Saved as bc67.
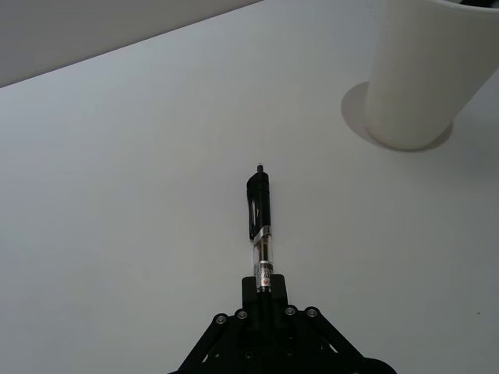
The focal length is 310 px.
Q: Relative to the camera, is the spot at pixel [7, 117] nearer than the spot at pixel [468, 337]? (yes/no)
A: No.
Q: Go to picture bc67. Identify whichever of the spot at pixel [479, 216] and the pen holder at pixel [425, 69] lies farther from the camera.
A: The spot at pixel [479, 216].
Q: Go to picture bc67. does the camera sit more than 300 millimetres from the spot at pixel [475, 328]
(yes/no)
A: No.
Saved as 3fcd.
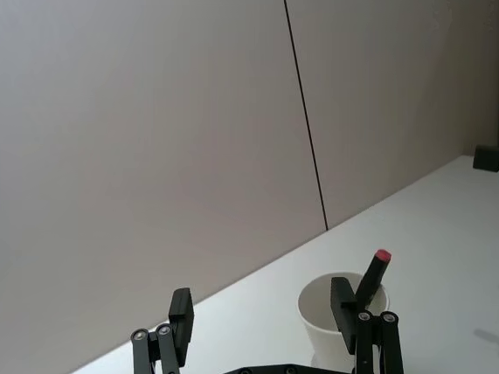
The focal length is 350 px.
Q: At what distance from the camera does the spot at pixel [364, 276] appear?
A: 329 millimetres.
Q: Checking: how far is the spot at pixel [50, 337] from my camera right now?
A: 447 millimetres.
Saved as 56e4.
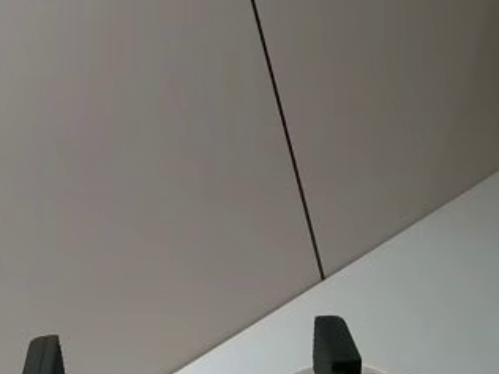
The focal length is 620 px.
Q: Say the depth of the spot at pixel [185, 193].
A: 556 millimetres.
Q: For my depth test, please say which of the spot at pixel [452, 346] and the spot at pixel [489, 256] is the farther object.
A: The spot at pixel [489, 256].
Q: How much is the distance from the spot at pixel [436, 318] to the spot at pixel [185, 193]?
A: 243 millimetres.
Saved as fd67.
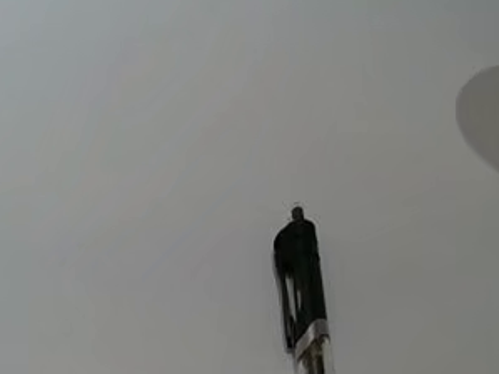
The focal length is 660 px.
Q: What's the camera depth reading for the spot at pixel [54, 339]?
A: 208 millimetres.
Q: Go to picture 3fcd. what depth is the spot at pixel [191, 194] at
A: 502 millimetres.
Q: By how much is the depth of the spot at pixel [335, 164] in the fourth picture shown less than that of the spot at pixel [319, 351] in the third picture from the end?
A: 50 millimetres.
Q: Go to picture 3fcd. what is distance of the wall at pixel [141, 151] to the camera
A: 454 millimetres.
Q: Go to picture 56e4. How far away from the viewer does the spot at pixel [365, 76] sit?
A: 651 millimetres.
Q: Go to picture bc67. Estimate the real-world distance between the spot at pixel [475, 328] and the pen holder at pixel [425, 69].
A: 144 millimetres.
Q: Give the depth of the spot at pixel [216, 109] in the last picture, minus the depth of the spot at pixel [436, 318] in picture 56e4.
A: -288 millimetres.
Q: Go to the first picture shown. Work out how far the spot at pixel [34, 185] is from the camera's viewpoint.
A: 225 millimetres.
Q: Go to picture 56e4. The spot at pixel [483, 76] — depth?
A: 751 millimetres.
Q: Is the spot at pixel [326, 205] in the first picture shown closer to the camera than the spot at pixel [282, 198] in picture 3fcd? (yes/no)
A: Yes.
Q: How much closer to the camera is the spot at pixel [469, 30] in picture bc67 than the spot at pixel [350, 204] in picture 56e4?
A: 527 millimetres.
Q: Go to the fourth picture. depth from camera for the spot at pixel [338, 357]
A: 207 millimetres.
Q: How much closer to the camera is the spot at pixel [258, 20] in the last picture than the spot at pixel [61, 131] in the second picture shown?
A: 69 millimetres.
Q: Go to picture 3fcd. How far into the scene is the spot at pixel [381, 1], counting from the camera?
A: 587 millimetres.
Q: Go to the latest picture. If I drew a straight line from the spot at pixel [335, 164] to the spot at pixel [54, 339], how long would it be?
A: 128 millimetres.
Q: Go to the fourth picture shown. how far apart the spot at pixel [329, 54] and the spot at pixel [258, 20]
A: 42 millimetres.
